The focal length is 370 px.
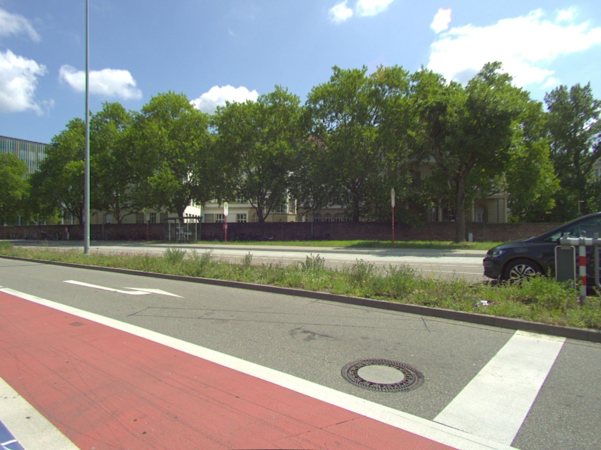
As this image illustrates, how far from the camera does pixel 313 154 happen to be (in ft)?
147

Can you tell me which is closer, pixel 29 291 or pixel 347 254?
pixel 29 291

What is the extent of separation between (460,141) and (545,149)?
2365cm

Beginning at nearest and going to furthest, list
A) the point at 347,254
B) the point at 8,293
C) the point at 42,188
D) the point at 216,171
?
the point at 8,293, the point at 347,254, the point at 216,171, the point at 42,188

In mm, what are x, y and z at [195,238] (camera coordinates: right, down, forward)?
(-10595, 1300, 37269)

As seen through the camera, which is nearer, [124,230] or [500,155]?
[500,155]

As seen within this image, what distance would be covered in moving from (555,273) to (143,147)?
41.8 metres

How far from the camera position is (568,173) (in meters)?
56.6

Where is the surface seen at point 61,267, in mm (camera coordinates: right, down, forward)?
(-9208, 1583, 13879)

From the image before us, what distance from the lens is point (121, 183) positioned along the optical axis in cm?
4436

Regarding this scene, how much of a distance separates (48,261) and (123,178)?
3129 centimetres

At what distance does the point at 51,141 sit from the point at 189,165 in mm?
21012

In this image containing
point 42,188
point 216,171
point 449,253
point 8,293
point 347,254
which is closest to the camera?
point 8,293

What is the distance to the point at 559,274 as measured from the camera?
6348 millimetres

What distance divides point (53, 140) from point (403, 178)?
142 feet

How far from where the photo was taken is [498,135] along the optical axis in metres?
21.8

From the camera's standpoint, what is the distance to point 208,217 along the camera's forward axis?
251 feet

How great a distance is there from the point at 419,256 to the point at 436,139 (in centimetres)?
1038

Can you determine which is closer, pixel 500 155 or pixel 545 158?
pixel 500 155

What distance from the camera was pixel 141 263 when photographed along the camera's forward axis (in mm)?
12362

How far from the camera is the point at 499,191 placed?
44.8 m

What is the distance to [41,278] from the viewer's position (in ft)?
35.5

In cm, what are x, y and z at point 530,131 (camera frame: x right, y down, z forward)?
(2304, -919, 3936)
